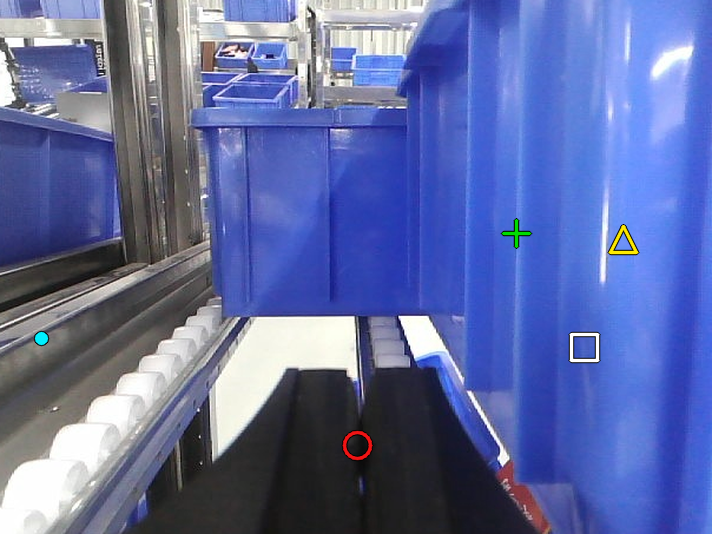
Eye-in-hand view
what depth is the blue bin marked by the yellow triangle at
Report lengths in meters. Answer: 0.147 meters
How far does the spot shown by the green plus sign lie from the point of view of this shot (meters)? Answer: 0.190 meters
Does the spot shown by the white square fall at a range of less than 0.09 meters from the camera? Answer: No
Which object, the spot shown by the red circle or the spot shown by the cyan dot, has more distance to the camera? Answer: The spot shown by the cyan dot
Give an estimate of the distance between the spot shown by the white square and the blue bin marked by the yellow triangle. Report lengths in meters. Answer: 0.037 meters
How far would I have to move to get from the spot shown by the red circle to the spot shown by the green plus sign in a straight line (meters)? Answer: 0.117 meters
